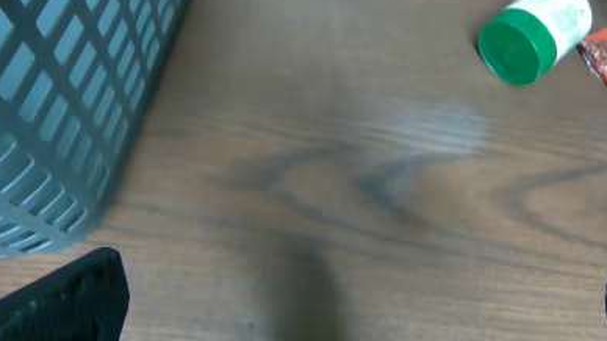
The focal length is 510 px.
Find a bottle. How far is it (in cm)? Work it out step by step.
Location: (542, 25)
Opposite edges: (512, 4), (560, 57)
Size in the image = sqrt((560 - 512)^2 + (57 - 4)^2) = 72 px
Physical size: about 6.0 cm
Depth = focal length * physical size / size in the image = 510 * 6.0 / 72 = 42.5 cm
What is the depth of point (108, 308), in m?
0.10
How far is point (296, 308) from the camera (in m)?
0.36
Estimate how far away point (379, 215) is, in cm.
39.8
